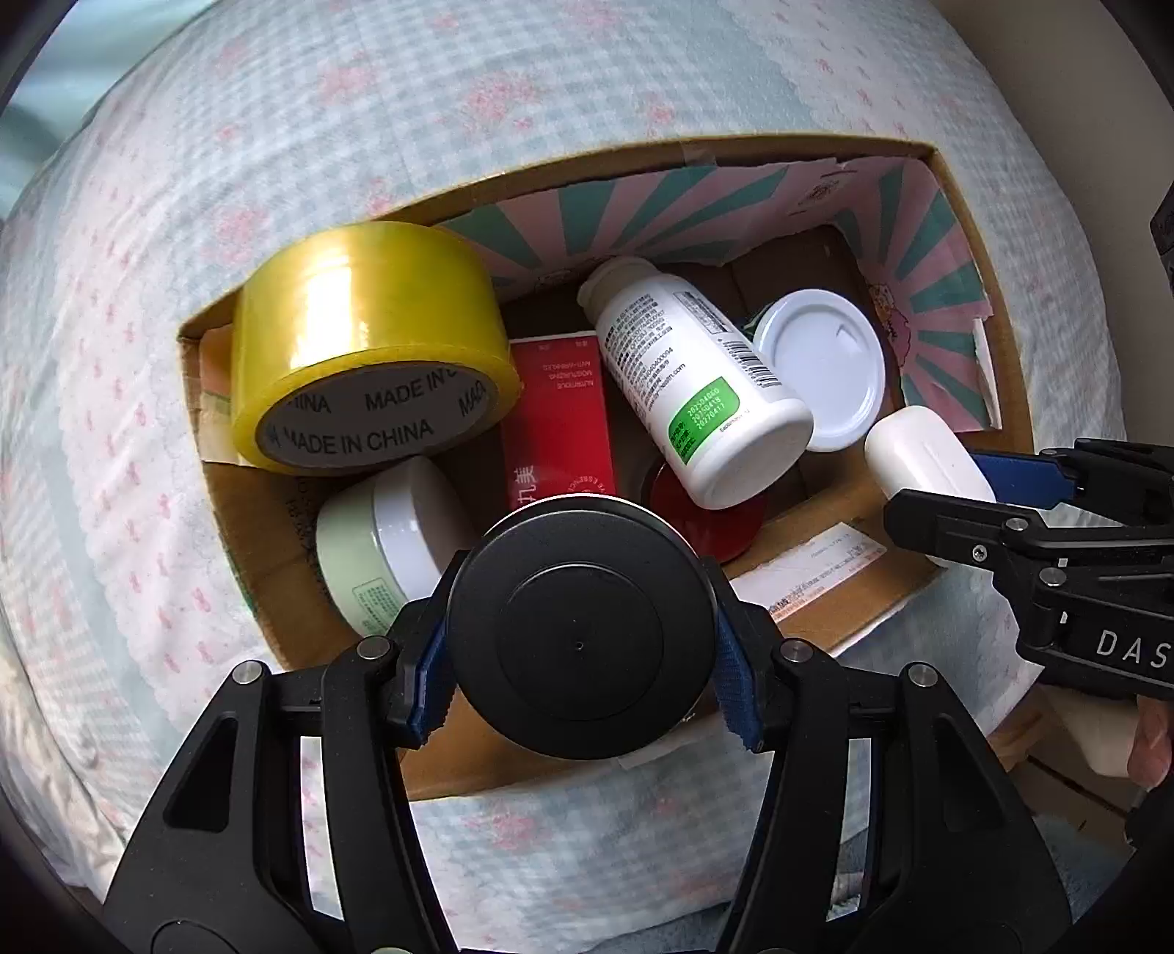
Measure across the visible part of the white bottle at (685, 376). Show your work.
Actual size ≈ 4.6 cm
Edge pixels: (638, 417), (739, 330)
Size in the image = √((739 − 638)² + (417 − 330)²) = 133 px
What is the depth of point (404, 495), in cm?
14.3
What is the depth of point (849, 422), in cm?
17.0
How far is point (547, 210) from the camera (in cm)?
12.9
